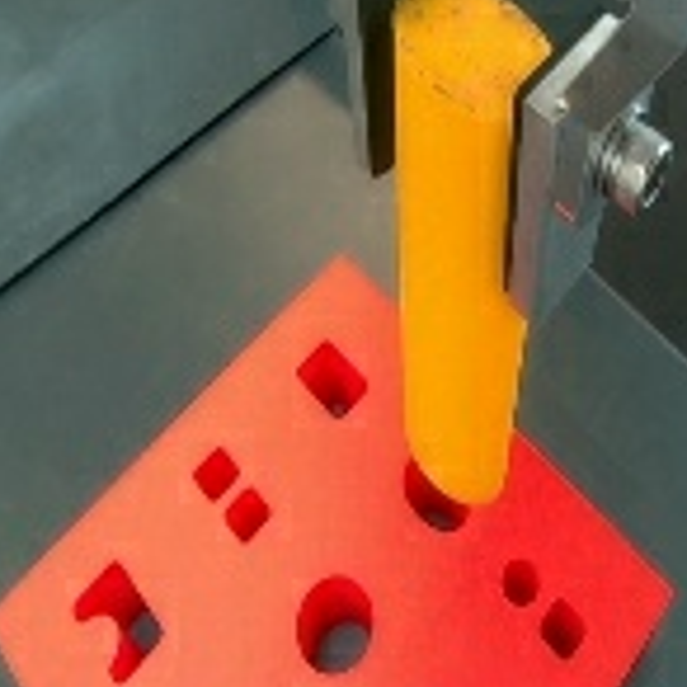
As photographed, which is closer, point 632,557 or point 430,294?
point 430,294

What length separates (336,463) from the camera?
37.5 cm

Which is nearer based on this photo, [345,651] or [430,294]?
[430,294]

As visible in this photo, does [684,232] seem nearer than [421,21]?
No

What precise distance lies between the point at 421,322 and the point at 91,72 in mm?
436

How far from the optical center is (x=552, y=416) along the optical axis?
429mm

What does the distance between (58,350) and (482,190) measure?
0.413 m

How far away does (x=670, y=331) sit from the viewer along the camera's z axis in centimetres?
43.7

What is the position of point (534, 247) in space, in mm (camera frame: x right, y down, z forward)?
(32, -12, 122)

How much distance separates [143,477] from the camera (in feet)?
1.260

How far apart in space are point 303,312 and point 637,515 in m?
0.206

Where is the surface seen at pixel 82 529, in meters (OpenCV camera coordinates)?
(-0.127, 0.069, 0.375)

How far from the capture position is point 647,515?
395 millimetres

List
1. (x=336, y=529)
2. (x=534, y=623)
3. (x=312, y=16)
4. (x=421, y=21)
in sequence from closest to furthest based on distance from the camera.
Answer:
(x=421, y=21) → (x=534, y=623) → (x=336, y=529) → (x=312, y=16)

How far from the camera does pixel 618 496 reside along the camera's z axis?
402mm

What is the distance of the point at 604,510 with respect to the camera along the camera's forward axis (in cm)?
39.9

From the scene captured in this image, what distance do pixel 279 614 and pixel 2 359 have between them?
0.823 feet

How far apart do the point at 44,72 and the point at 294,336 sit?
0.796ft

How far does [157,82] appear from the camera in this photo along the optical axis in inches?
21.39

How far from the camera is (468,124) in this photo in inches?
4.79

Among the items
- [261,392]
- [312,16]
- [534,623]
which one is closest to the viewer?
[534,623]

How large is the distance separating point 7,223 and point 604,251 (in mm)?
391

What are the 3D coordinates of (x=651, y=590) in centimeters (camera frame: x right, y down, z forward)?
(14.4, 8.7, 32.7)
